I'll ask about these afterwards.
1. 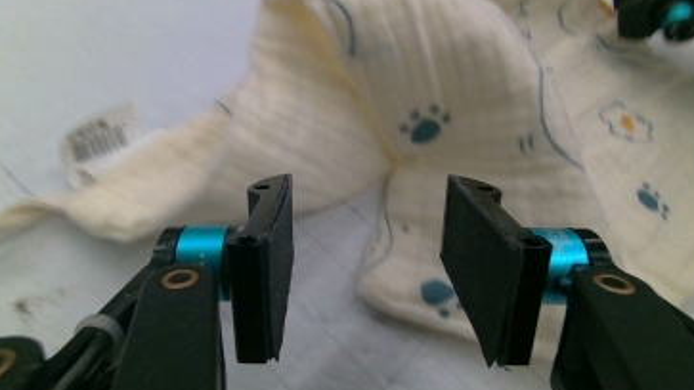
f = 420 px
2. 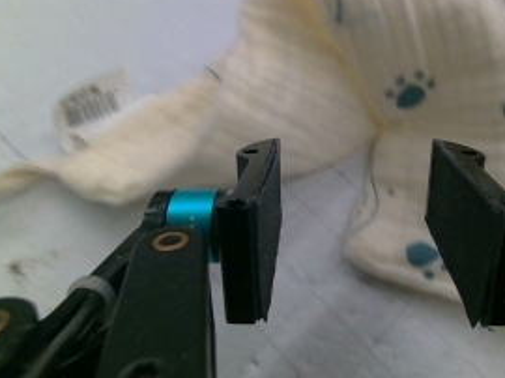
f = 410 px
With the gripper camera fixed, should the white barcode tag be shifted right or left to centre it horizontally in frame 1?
right
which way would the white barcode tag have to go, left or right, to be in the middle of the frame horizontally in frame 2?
right
